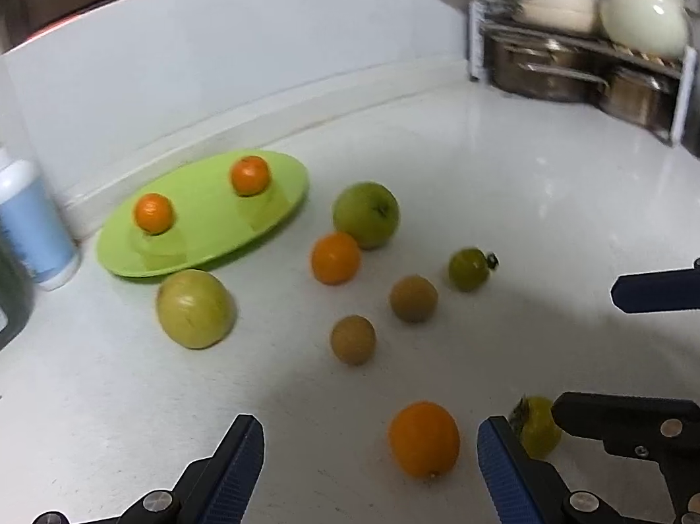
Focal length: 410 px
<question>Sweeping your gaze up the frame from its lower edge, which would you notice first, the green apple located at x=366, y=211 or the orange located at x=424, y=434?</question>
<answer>the orange</answer>
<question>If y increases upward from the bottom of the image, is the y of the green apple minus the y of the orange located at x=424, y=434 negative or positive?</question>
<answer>positive</answer>
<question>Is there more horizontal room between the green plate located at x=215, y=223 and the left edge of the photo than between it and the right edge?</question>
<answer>no</answer>
